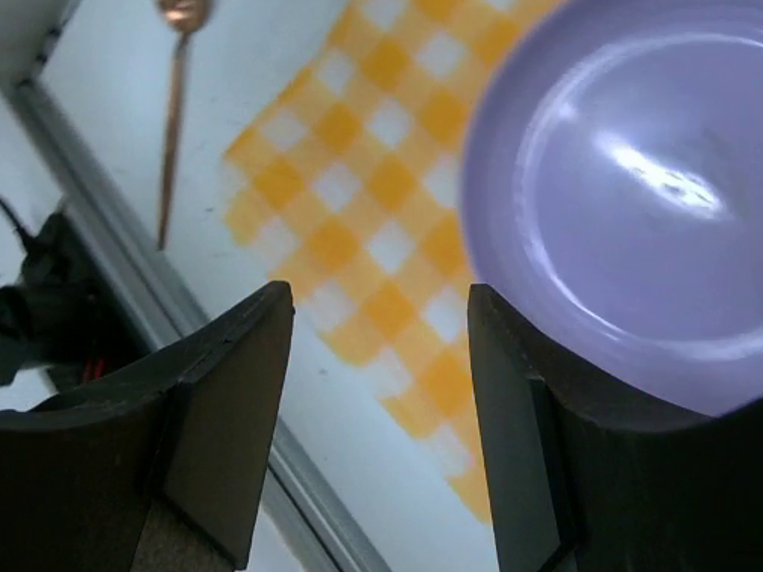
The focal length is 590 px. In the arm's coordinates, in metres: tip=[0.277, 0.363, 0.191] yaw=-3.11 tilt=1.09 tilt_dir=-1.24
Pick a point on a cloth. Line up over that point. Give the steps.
Cloth: pixel (346, 168)
Going straight down, the gripper lands at: (555, 299)
Gap right in the picture: about -0.123 m
Gap up in the picture: about 0.078 m
Picture right, in the arm's axes = (cos(yaw), sin(yaw)) = (cos(-3.11), sin(-3.11)) = (-1.000, -0.032)
Picture up, in the arm's axes = (-sin(yaw), cos(yaw)) = (0.032, -1.000)
Move = gap right * picture right + gap up * picture up = -0.123 * (-1.000, -0.032) + 0.078 * (0.032, -1.000) = (0.125, -0.074) m
New position = tip + move = (0.277, 0.363) + (0.125, -0.074) = (0.402, 0.289) m
Length of the move = sqrt(0.125^2 + (-0.074)^2) = 0.145 m
Lined up before moving (within 0.02 m)? 0.145 >= 0.02, so no
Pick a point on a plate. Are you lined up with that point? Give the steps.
Plate: pixel (667, 156)
Going straight down, the gripper lands at: (555, 299)
Gap right in the picture: about 0.054 m
Gap up in the picture: about 0.065 m
Picture right, in the arm's axes = (cos(yaw), sin(yaw)) = (cos(-3.11), sin(-3.11)) = (-1.000, -0.032)
Picture up, in the arm's axes = (-sin(yaw), cos(yaw)) = (0.032, -1.000)
Move = gap right * picture right + gap up * picture up = 0.054 * (-1.000, -0.032) + 0.065 * (0.032, -1.000) = (-0.052, -0.067) m
New position = tip + move = (0.277, 0.363) + (-0.052, -0.067) = (0.225, 0.296) m
Length of the move = sqrt((-0.052)^2 + (-0.067)^2) = 0.085 m
Lined up (within 0.02 m)? 0.085 >= 0.02, so no
